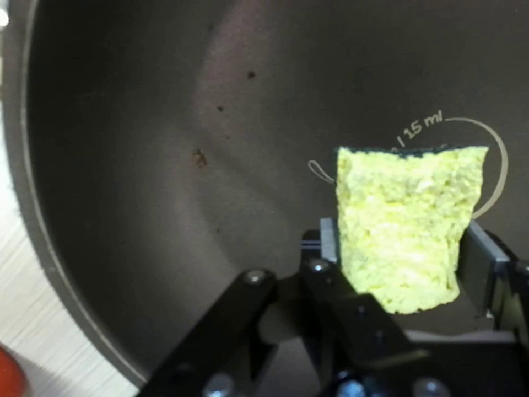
Hey, how wide's the sponge located at column 408, row 193?
Answer:
Roughly 4.7 centimetres.
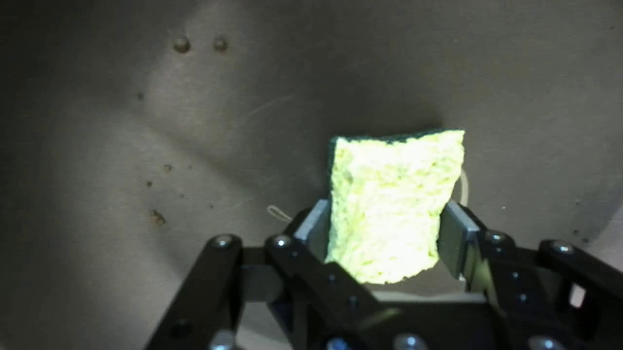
Hey, how wide's the light green-yellow sponge located at column 394, row 178?
Answer:
Roughly 4.7 centimetres.
